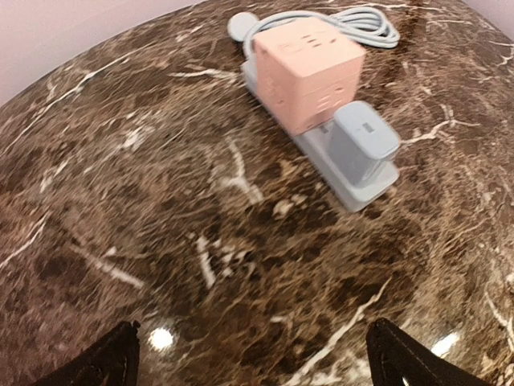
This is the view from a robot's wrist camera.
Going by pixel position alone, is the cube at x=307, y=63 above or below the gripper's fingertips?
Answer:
above
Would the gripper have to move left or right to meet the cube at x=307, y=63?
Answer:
right
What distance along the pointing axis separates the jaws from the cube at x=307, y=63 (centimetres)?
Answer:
11.4
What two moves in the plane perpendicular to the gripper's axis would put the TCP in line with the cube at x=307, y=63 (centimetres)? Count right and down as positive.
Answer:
(3.3, -9.7)
